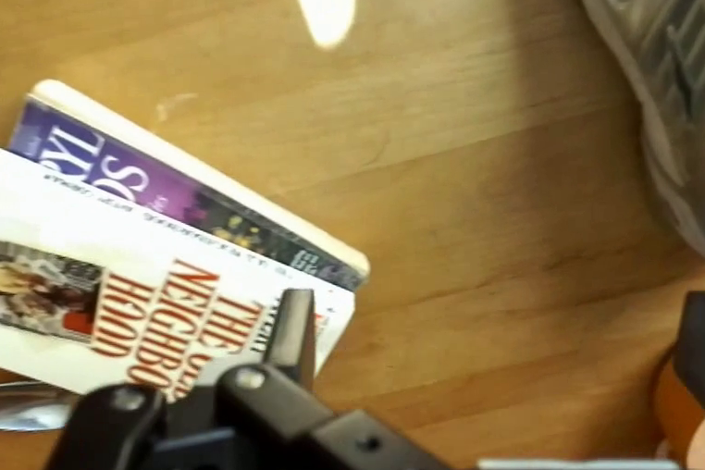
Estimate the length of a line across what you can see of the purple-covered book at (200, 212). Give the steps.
Physical size ≈ 16.8 cm
Endpoints: (19, 122), (354, 290)
Apparent size = sqrt((354 - 19)^2 + (290 - 122)^2) = 375 px
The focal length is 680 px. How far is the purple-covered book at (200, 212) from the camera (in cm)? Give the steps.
Depth = focal length * physical size / apparent size = 680 * 16.8 / 375 = 30.5 cm
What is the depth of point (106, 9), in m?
0.300
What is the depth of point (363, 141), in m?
0.331
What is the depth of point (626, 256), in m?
0.369
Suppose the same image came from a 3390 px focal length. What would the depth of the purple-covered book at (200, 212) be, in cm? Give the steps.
Depth = focal length * physical size / apparent size = 3390 * 16.8 / 375 = 151.9 cm
